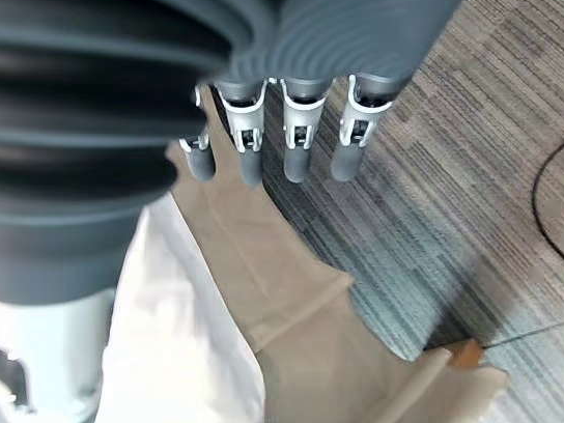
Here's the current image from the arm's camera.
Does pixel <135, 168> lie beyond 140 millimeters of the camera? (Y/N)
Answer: N
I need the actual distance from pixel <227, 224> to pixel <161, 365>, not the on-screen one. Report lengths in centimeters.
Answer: 23 centimeters
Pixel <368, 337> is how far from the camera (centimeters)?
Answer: 55 centimeters
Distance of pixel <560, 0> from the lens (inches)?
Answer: 22 inches
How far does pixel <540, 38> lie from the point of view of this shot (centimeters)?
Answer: 57 centimeters
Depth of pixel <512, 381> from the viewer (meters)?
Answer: 0.69 meters
